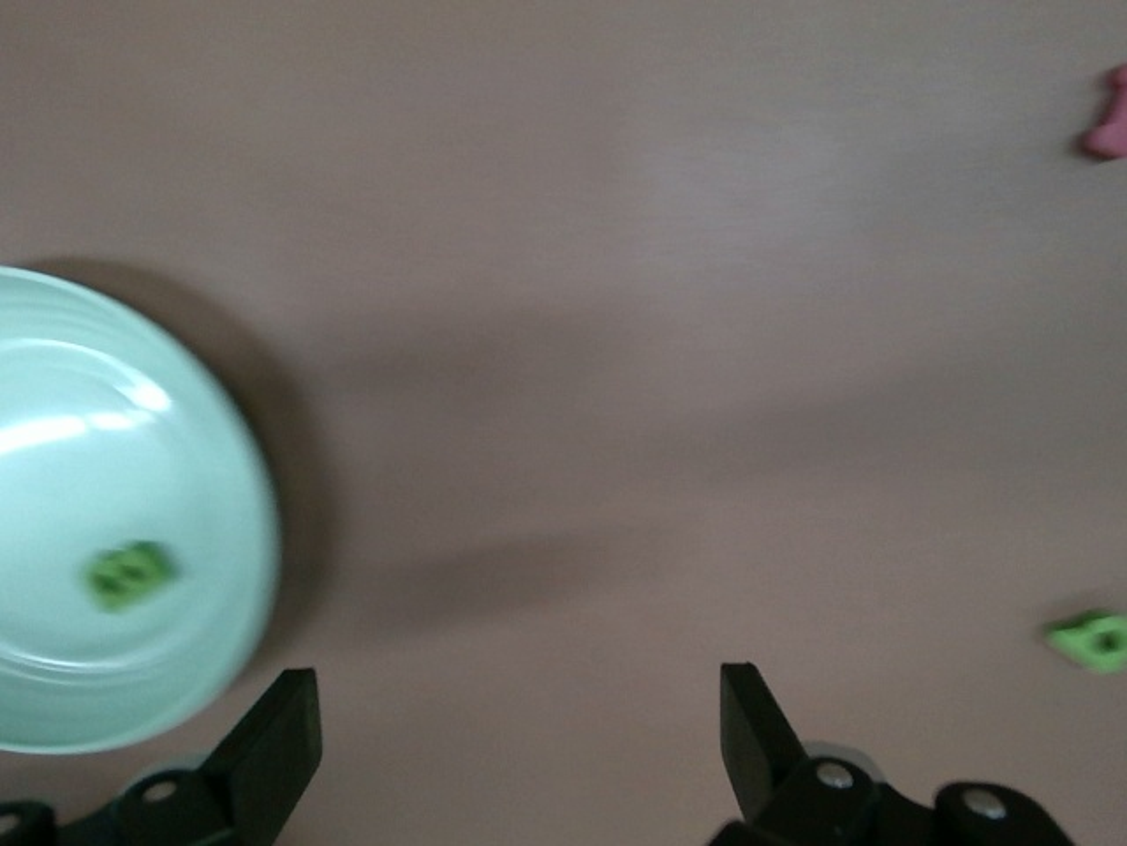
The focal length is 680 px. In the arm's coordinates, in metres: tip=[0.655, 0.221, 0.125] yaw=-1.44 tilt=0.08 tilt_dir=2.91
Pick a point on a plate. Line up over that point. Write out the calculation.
Plate: pixel (138, 515)
Where the gripper would land: (546, 510)
Offset right in the image ≈ -0.171 m
Offset up in the image ≈ 0.000 m
Image right, in the arm's axes = (cos(yaw), sin(yaw)) = (cos(-1.44), sin(-1.44)) = (0.130, -0.991)
Image up, in the arm's axes = (-sin(yaw), cos(yaw)) = (0.991, 0.130)
Move = offset right × image right + offset up × image up = -0.171 × (0.130, -0.991) + 0.000 × (0.991, 0.130) = (-0.022, 0.169) m
Target = tip + move = (0.655, 0.221) + (-0.022, 0.169) = (0.633, 0.390) m
Distance to move = √((-0.022)² + 0.169²) = 0.170 m
Lined up already (within 0.02 m)? 0.170 ≥ 0.02, so no
